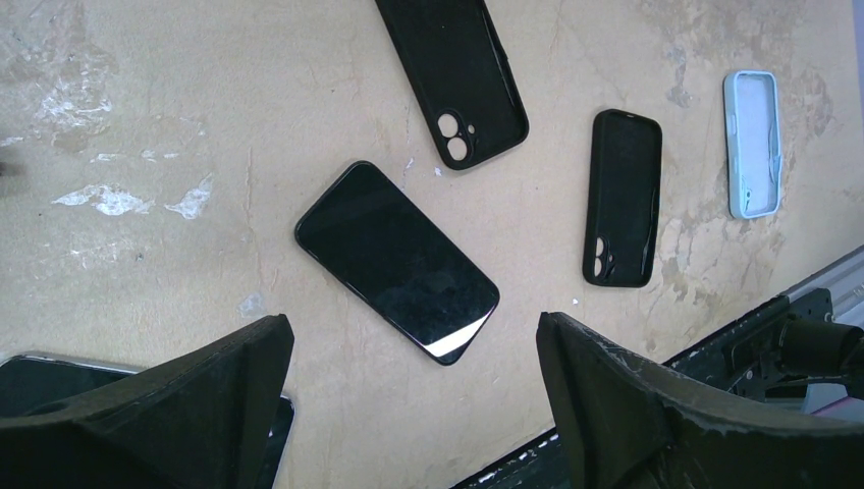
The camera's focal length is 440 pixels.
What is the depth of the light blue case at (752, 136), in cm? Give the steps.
Real span ≈ 15.5 cm
Opposite edges: (749, 71), (757, 217)
Apparent span = √((757 − 749)² + (217 − 71)²) = 146 px
Depth = focal length × real span ÷ apparent span = 440 × 15.5 ÷ 146 = 46.7 cm
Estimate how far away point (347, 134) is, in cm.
28.4
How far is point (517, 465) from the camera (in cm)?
35.2
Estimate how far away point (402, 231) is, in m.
0.296
